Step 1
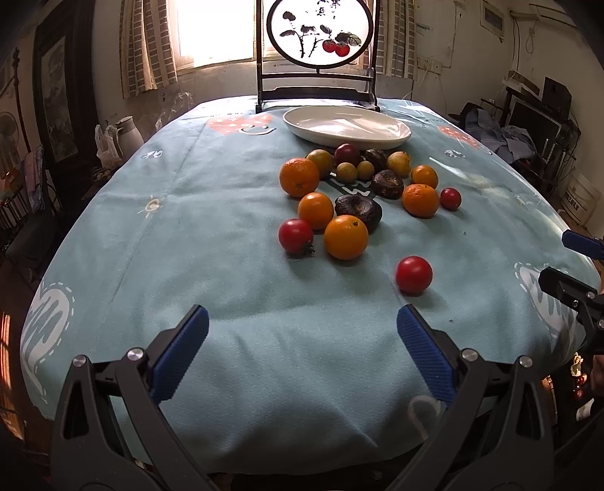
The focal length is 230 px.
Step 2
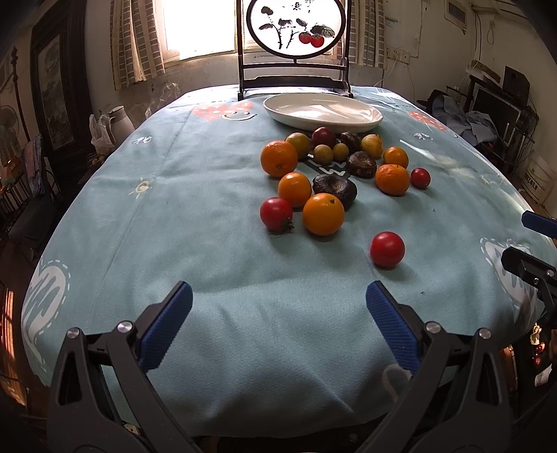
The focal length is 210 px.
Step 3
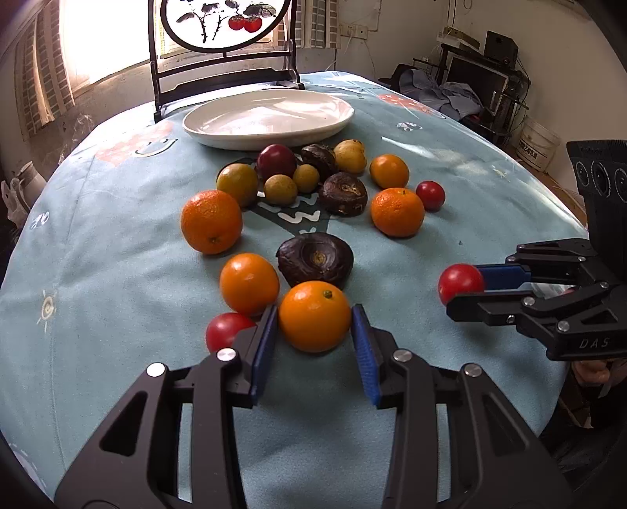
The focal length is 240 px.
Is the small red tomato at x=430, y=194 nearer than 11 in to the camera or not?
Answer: yes
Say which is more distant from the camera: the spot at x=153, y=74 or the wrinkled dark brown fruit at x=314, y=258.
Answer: spot at x=153, y=74
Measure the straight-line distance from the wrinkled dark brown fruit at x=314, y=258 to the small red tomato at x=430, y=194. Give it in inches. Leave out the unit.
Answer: 5.5
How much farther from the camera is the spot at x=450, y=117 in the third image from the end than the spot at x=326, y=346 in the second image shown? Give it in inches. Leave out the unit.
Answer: 38.1
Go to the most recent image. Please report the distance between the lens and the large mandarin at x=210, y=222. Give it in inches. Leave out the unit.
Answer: 5.7
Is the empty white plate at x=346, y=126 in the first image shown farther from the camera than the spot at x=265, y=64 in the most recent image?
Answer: no
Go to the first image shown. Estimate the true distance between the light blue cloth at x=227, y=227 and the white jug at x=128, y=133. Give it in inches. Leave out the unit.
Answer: 38.5
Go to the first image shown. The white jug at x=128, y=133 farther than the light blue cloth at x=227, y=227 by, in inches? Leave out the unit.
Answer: 20.1
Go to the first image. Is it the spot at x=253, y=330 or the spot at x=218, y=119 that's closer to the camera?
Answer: spot at x=253, y=330
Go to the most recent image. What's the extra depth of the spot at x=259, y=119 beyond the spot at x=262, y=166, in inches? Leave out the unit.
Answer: 5.0
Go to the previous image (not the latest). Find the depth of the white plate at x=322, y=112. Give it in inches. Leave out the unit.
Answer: 17.5
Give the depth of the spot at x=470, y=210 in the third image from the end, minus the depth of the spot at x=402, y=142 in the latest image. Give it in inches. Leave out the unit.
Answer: -2.2
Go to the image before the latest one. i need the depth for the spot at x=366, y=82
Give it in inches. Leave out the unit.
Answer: 42.2
